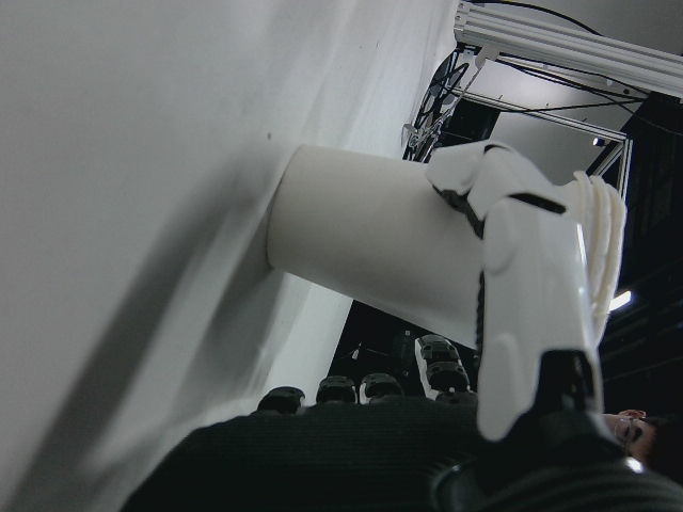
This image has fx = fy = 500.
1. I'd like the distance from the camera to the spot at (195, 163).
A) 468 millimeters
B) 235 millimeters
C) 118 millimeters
C
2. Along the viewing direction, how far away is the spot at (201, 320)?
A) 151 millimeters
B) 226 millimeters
A
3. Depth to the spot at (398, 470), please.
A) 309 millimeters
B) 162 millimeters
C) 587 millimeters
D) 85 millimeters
D
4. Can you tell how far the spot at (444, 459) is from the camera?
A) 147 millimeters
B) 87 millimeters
B
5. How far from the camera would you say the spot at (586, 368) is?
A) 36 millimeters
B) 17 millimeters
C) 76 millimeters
C
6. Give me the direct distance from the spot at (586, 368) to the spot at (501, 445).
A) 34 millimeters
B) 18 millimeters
B
